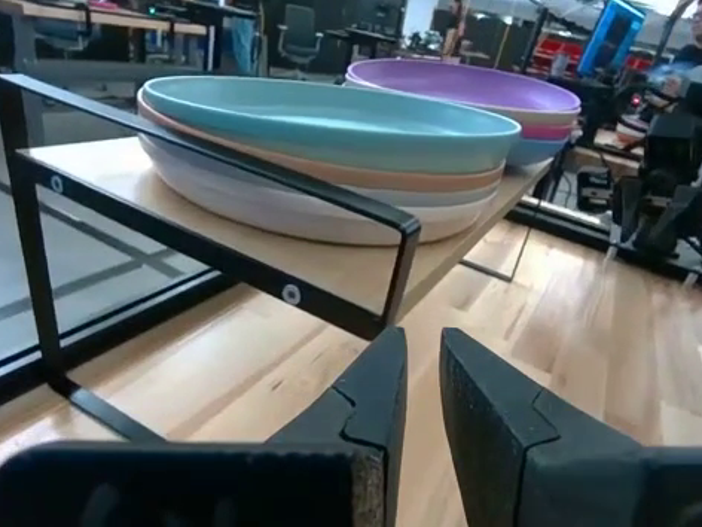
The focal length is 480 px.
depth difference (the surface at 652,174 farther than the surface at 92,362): 0.184 metres.
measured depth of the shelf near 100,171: 0.228 metres.
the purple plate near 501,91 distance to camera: 0.454 metres.
